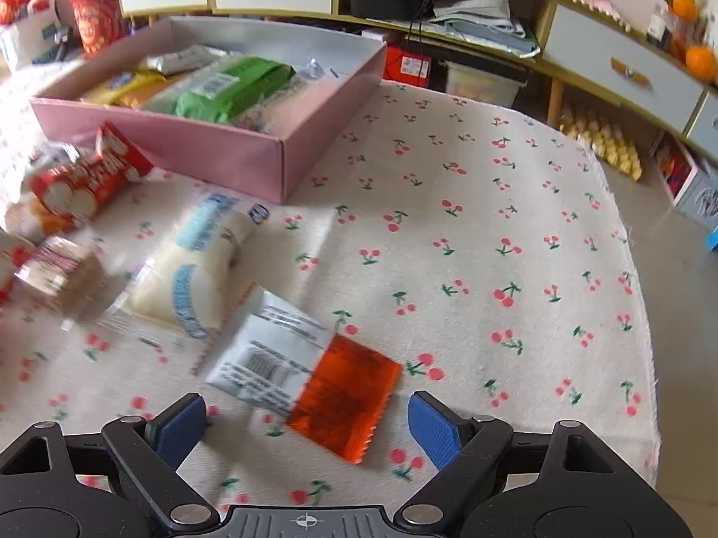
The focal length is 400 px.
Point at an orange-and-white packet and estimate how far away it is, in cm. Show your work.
Position in the image: (272, 357)
Edges: (223, 329), (380, 416)
Apparent size = √((380 − 223)² + (416 − 329)²) = 179 px
Real size ≈ 7.4 cm
Depth = focal length × real size / apparent size = 400 × 7.4 / 179 = 16.5 cm
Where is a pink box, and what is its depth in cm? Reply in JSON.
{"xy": [263, 166], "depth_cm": 20.8}
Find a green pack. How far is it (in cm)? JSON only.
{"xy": [231, 90], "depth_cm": 22.2}
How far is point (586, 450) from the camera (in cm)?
6.9
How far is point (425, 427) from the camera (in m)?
0.12
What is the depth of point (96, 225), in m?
0.22
